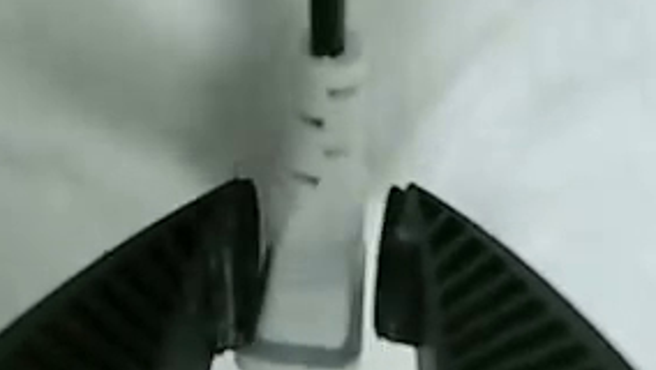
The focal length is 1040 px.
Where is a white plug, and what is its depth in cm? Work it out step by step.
Position in the image: (303, 348)
Endpoints: (268, 225), (363, 245)
Size in pixels = sqrt((363 - 268)^2 + (245 - 225)^2) = 97 px
Real size ≈ 1.2 cm
Depth = focal length * real size / size in pixels = 1040 * 1.2 / 97 = 12.9 cm
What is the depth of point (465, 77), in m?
0.115
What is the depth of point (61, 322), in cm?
10.3
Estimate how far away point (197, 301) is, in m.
0.111
